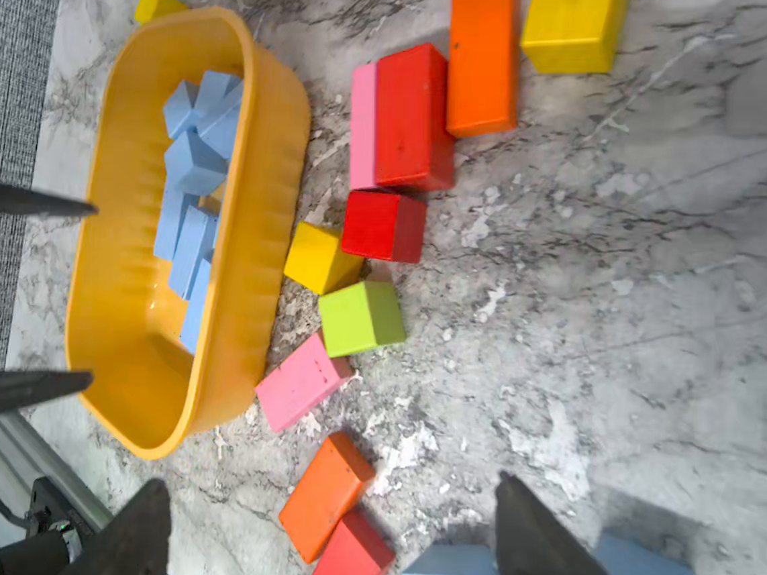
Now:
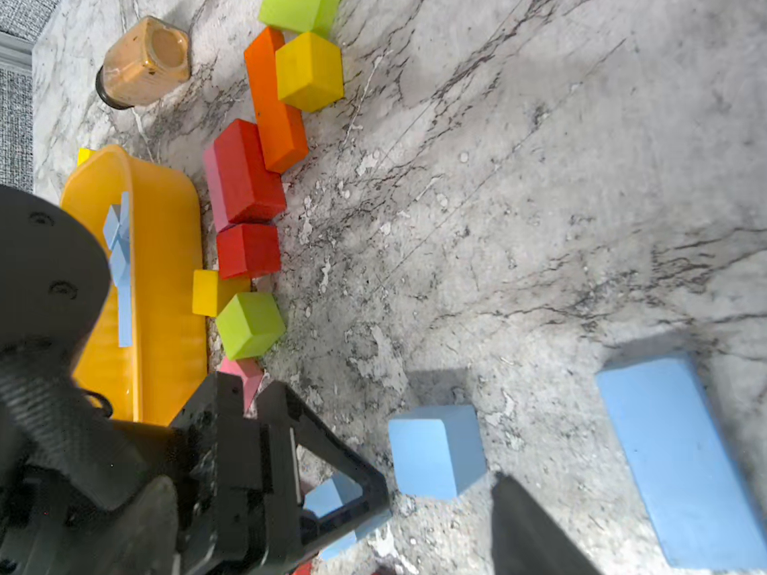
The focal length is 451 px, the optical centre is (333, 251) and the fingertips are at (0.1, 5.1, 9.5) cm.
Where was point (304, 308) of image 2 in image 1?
[442, 327]
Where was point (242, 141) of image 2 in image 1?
[428, 80]
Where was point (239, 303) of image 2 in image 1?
[366, 294]
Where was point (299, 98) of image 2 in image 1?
[551, 54]
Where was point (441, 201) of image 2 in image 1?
[744, 293]
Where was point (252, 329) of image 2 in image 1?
[377, 334]
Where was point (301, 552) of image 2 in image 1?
out of view
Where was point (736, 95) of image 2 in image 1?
out of view
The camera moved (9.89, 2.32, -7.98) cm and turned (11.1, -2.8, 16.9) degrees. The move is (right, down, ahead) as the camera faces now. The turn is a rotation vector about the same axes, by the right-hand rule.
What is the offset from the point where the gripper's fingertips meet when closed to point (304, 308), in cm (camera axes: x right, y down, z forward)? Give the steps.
In image 1: (442, 327)
Lens distortion: small
With the camera's turn undone = (442, 327) rotated by (-11.1, 2.8, -16.9) degrees = (503, 380)
Disparity in x = 503 - 304 = 199 px
Pixels from centre = 503 - 333 = 170 px
Depth = (focal length * move right - pixels from centre * move ahead) / disparity = (451 * 9.89 - 170 * (-7.98)) / 199 = (4460.39 - (-1356.6)) / 199 = 5816.99 / 199 = 29.2 cm
Right of the camera: about -1.9 cm
Down from the camera: about 3.5 cm
From the fingertips = (right, down, depth) - fingertips = (-1.9, 3.5, 29.2) - (0.1, 5.1, 9.5) = (-2.0, -1.6, 19.7) cm
Between the fingers? no
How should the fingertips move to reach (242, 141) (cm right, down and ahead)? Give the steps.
In image 1: (428, 80)
Lens distortion: small
With the camera's turn undone = (428, 80) rotated by (-11.1, 2.8, -16.9) degrees = (406, 150)
Disparity in x = 406 - 242 = 164 px
Pixels from centre = 406 - 333 = 73 px
Depth = (focal length * move right - pixels from centre * move ahead) / disparity = (451 * 9.89 - 73 * (-7.98)) / 164 = (4460.39 - (-582.54)) / 164 = 5042.93 / 164 = 30.7 cm
Right of the camera: about -6.2 cm
Down from the camera: about -7.0 cm
From the fingertips = (right, down, depth) - fingertips = (-6.2, -7.0, 30.7) - (0.1, 5.1, 9.5) = (-6.3, -12.1, 21.2) cm
Between the fingers? no
